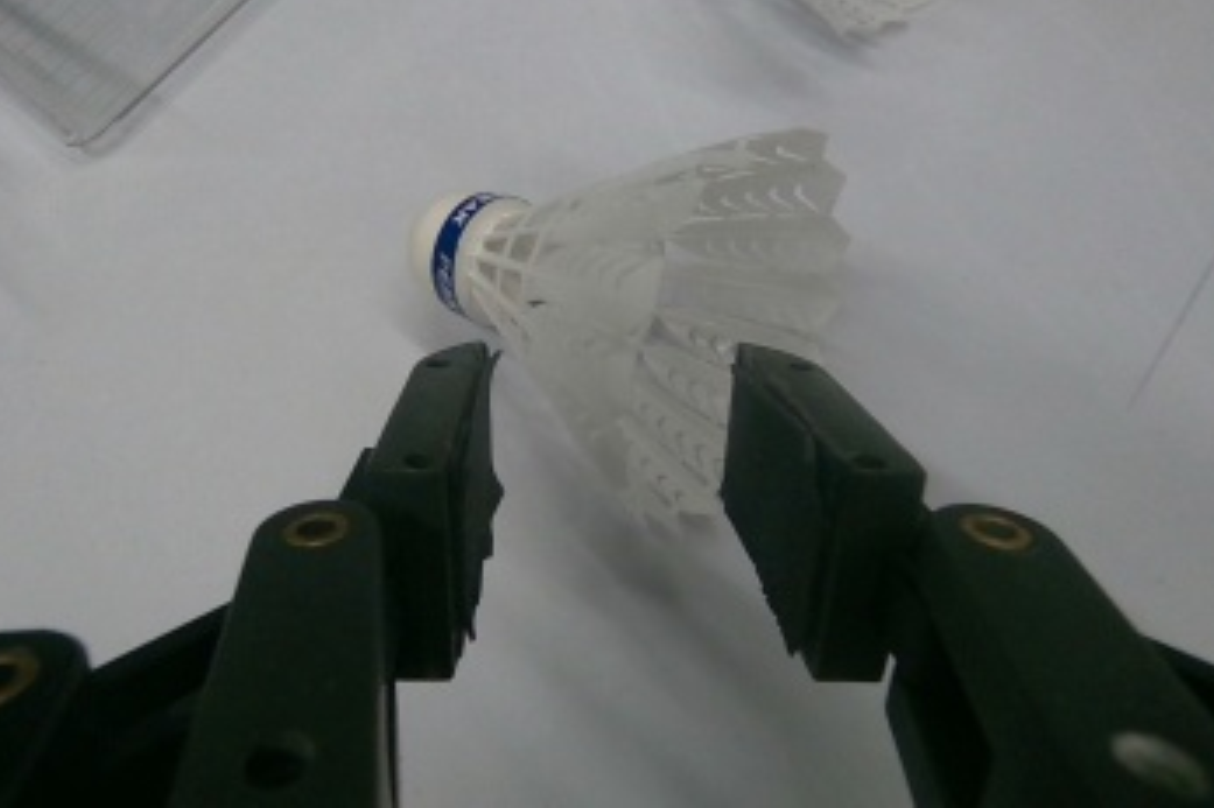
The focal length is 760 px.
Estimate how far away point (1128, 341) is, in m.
0.134
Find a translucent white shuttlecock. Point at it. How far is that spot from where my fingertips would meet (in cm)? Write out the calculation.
Where the fingertips would meet: at (611, 432), depth ≈ 11.2 cm
Translucent white shuttlecock: at (575, 292), depth ≈ 11.8 cm
Ahead = object depth - fingertip depth = 11.8 - 11.2 = 0.6 cm
Right of the fingertips ≈ -0.5 cm
Down from the fingertips ≈ -2.1 cm
Straight-line distance = √(ahead² + right² + down²) = √(0.6² + (-0.5)² + (-2.1)²) = 2.2 cm
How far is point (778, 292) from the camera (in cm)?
13.4
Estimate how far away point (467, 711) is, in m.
0.131
